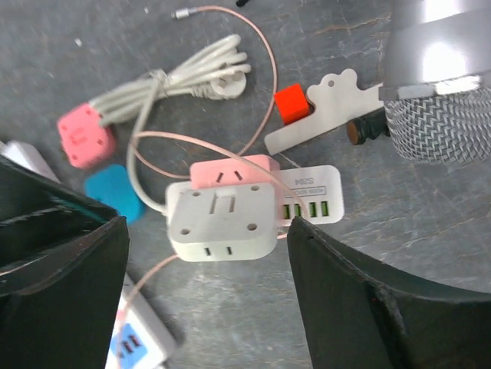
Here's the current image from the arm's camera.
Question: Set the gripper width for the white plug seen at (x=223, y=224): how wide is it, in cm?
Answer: 7cm

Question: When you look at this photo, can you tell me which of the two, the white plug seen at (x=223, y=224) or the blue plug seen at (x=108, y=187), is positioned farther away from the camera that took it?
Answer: the blue plug

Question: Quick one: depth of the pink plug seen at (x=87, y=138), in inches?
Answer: 15in

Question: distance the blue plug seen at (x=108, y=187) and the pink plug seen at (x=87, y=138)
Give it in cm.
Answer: 6cm

